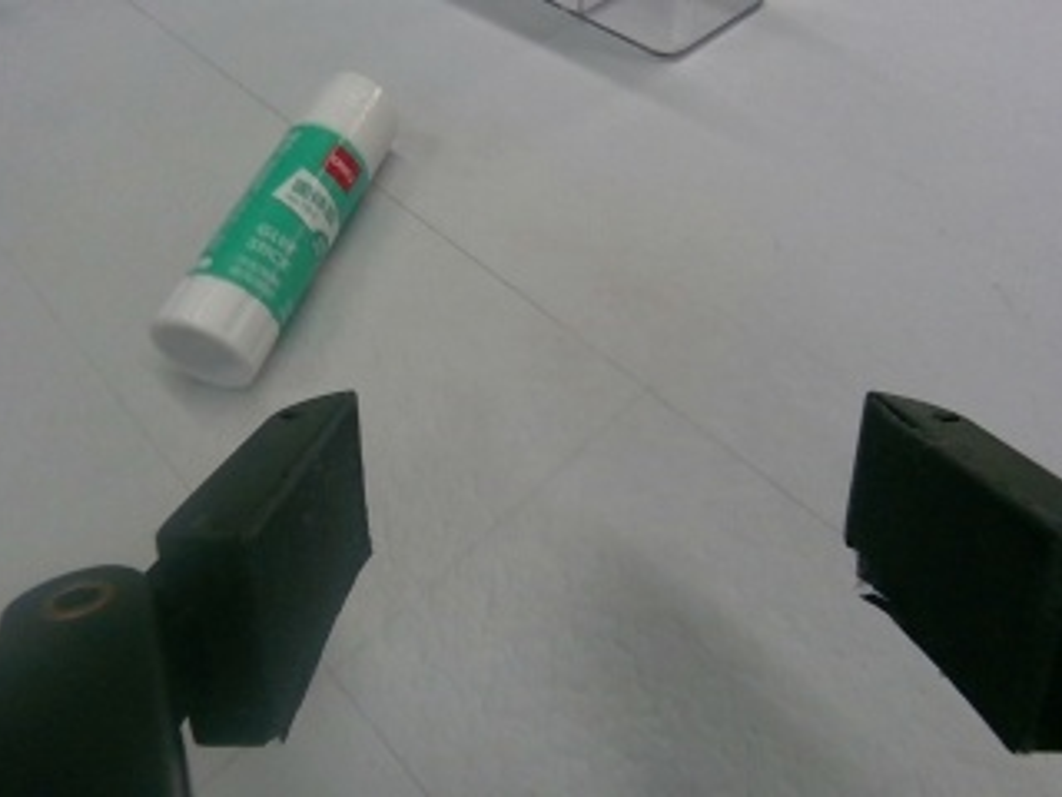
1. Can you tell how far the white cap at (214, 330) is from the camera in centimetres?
15.9 cm
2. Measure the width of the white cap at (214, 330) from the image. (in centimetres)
2.4 cm
